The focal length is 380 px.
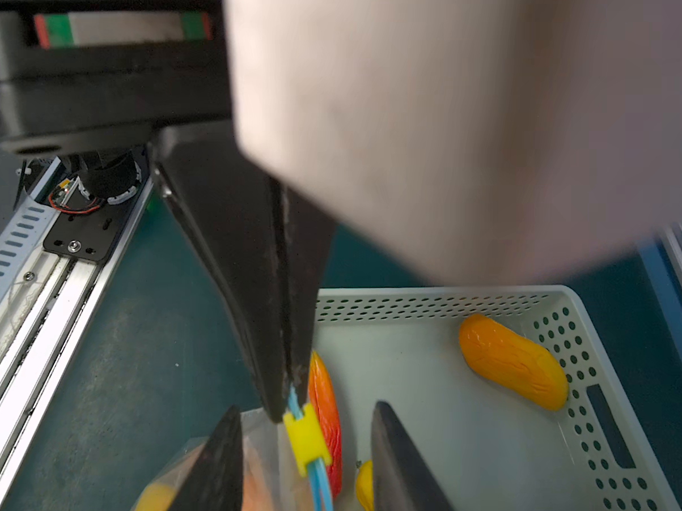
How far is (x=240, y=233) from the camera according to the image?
8.3 centimetres

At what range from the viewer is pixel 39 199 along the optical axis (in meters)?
0.42

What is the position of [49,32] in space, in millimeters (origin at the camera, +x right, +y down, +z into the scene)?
(-49, -35, 56)

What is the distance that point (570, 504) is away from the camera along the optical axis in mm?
443

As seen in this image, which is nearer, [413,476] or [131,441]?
[413,476]

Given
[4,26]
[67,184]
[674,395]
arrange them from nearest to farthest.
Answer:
1. [4,26]
2. [67,184]
3. [674,395]

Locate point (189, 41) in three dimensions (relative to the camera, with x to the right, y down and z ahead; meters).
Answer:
(-0.029, -0.038, 0.066)

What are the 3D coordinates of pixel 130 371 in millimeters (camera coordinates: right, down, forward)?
(-215, 108, 378)

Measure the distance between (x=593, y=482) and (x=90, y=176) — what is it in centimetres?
61.9

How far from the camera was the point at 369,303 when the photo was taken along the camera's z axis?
0.43m

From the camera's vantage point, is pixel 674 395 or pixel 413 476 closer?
pixel 413 476

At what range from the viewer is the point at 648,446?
411mm

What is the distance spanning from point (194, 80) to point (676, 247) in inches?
29.39

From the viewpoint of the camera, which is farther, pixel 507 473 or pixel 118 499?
pixel 507 473

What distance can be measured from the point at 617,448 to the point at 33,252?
2.147 feet

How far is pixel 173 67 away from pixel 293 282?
53 millimetres

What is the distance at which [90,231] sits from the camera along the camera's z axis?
41.0 cm

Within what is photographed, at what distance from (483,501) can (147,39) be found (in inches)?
18.61

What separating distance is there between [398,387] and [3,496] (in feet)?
1.23

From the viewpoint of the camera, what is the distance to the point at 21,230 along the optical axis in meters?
0.40

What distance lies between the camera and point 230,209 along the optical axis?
79 mm

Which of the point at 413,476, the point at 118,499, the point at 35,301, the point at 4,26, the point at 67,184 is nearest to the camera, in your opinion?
the point at 4,26

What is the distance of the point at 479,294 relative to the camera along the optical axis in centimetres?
45.4
